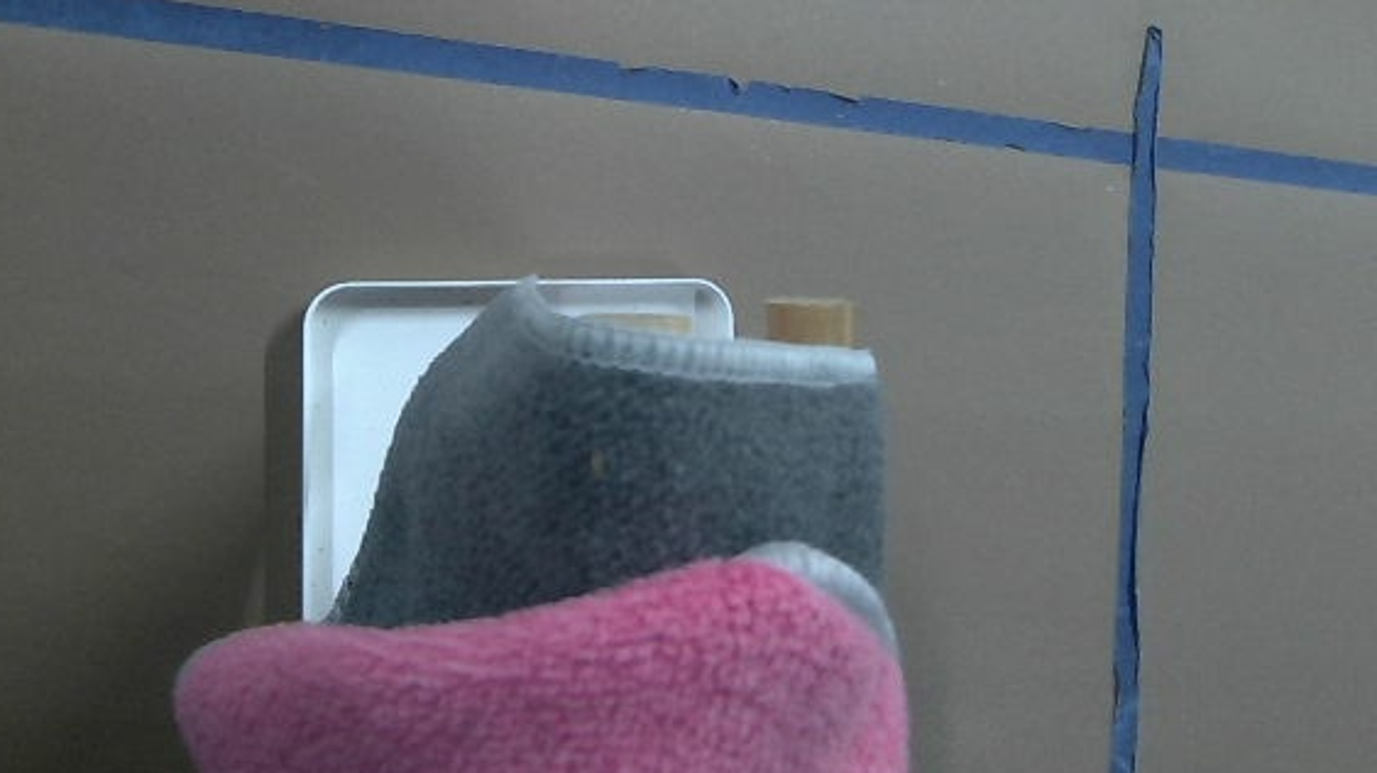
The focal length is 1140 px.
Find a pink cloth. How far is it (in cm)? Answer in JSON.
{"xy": [710, 681], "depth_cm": 14.6}
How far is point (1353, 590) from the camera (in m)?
0.361
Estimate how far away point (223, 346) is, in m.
0.262
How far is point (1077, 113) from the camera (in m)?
0.337
